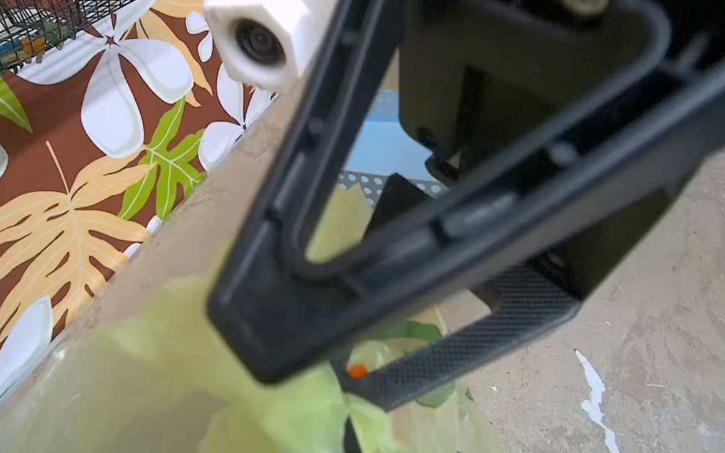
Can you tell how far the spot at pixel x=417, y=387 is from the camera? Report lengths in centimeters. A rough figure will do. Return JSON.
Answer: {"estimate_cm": 11}
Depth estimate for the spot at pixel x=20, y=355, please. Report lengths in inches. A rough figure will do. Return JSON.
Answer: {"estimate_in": 18}
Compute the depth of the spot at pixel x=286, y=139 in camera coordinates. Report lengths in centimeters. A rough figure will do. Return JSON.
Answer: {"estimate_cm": 6}
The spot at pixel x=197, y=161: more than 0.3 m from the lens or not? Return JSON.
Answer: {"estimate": true}
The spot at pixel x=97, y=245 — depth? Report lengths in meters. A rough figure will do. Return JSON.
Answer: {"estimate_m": 0.52}
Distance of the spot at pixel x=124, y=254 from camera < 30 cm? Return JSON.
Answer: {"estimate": false}
